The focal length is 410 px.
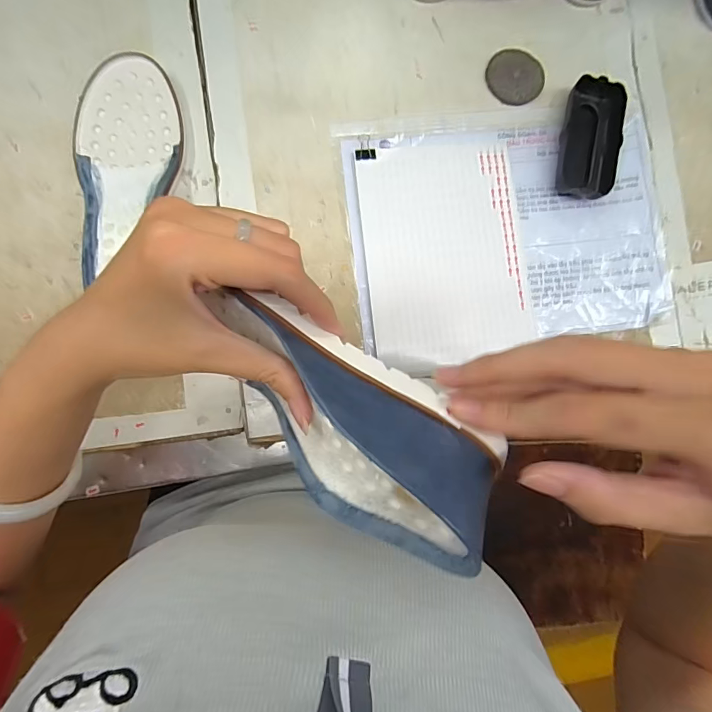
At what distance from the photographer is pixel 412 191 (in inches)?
15.06

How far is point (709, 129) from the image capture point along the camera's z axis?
0.42 meters

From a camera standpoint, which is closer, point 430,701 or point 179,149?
point 430,701

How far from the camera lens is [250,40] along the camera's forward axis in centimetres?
38.3

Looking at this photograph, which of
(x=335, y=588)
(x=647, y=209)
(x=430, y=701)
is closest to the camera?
(x=430, y=701)

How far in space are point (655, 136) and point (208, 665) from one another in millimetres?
567

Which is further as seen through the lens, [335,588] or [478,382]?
[335,588]

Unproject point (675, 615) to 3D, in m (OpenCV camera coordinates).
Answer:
(0.218, 0.178, 0.284)

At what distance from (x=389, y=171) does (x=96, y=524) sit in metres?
0.69

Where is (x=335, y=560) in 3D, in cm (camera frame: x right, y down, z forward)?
(-1.1, 10.9, 22.0)

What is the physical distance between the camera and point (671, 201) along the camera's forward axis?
0.42 metres

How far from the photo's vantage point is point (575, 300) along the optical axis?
1.298ft

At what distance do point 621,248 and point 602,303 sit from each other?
0.182ft

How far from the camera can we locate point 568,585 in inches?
25.62

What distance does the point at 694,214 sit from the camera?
423 millimetres

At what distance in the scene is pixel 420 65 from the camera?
0.40m

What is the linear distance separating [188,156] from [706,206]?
0.52 meters

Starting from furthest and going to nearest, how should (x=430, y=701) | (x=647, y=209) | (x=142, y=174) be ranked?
(x=647, y=209) > (x=142, y=174) > (x=430, y=701)

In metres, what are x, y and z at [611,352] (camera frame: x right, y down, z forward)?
(0.096, -0.002, 0.156)

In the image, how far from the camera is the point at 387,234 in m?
0.38

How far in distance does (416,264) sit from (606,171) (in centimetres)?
20.3

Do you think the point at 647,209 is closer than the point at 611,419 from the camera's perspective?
No

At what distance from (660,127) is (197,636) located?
576 millimetres
